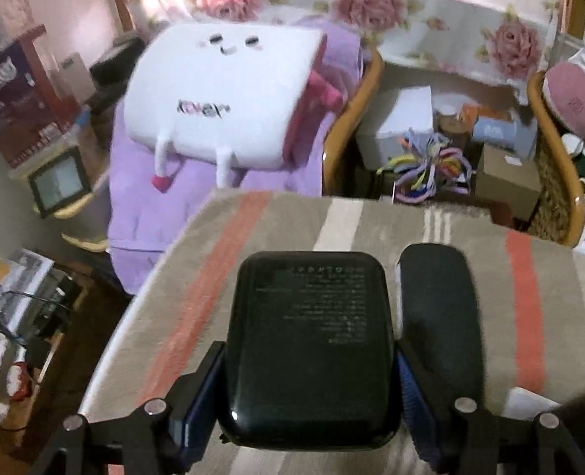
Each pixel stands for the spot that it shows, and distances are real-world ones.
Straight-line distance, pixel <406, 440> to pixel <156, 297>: 9.8 in.
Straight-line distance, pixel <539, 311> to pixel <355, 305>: 9.3 in.
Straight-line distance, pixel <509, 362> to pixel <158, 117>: 24.8 in.
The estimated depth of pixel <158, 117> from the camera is 20.0 in.
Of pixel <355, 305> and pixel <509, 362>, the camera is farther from pixel <509, 362>.
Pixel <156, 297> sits 10.6 in from the camera.
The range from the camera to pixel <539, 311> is 8.3 in.
